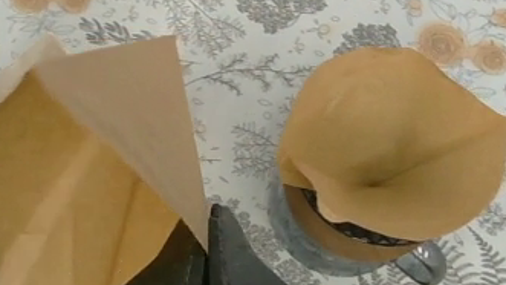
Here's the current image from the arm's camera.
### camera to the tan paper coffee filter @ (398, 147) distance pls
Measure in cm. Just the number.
35.0

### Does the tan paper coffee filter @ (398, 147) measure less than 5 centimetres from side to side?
no

